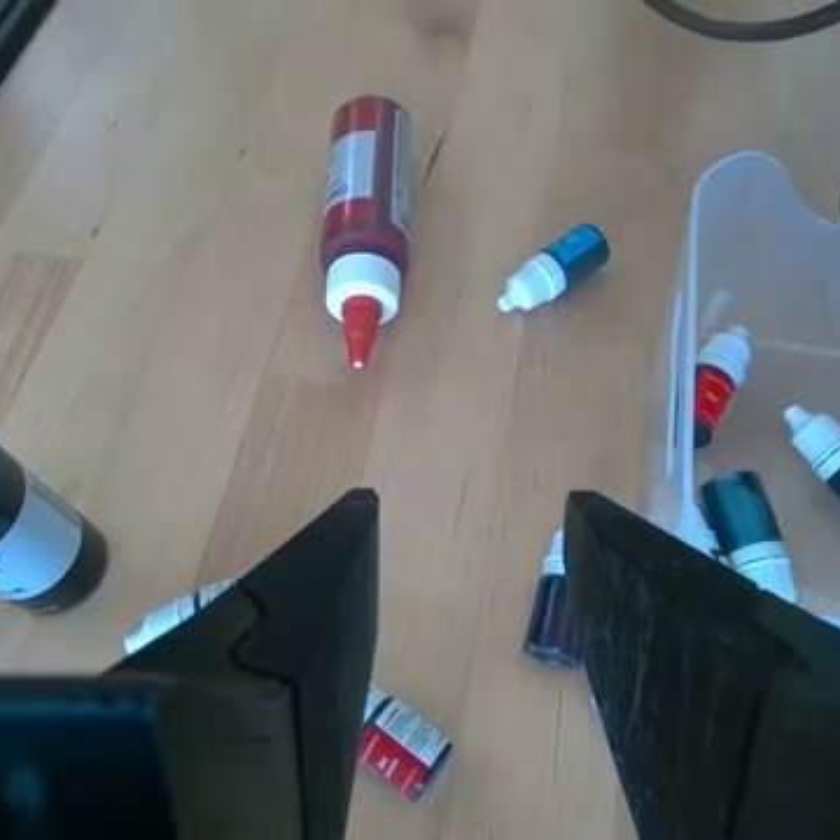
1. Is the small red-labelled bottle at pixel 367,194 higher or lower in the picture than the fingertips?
higher
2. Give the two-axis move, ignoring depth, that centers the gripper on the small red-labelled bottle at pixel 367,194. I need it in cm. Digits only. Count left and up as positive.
(2.3, 3.6)
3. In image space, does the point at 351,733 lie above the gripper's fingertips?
no
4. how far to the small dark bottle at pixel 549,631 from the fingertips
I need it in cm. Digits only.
12.6
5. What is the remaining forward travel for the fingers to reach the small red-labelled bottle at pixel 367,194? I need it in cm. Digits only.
20.2
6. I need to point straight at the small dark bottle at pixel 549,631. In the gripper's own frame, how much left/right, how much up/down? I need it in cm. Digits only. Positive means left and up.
(-3.4, -8.0)
